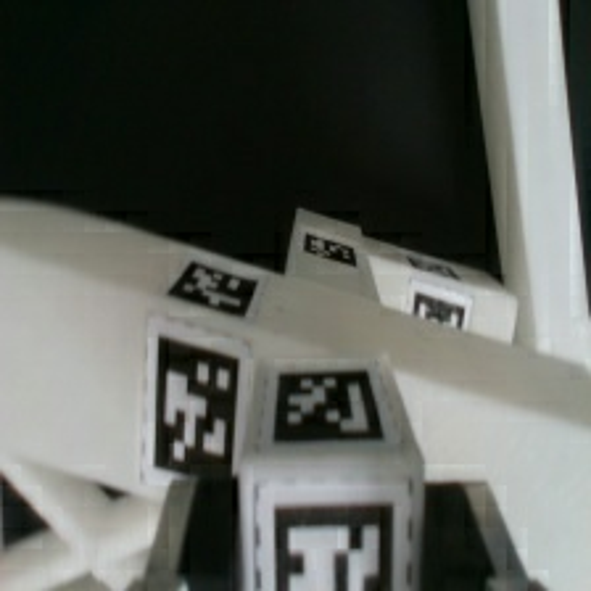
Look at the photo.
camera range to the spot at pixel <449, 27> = 178 millimeters
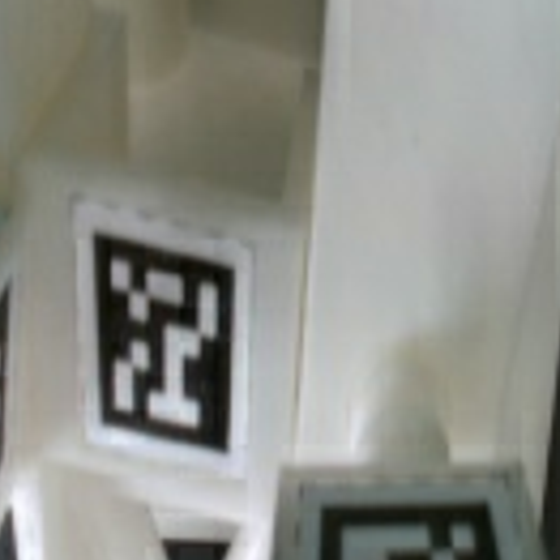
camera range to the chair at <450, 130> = 84 millimeters
